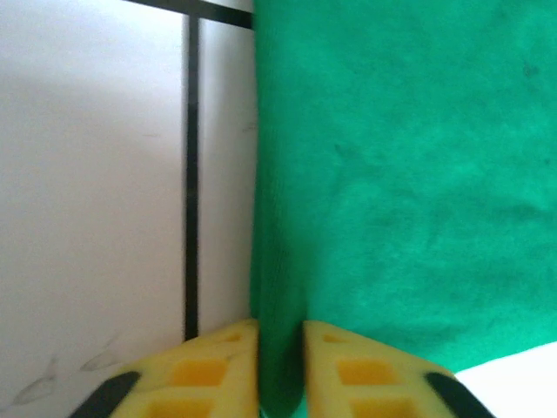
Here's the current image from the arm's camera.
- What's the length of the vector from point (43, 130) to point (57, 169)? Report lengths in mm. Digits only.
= 8
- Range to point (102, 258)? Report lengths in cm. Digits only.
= 7.5
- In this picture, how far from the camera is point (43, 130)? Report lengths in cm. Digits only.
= 6.8
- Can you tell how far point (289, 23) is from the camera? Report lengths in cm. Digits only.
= 8.6
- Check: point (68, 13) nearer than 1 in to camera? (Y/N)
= N
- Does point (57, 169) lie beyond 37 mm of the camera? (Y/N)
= Y
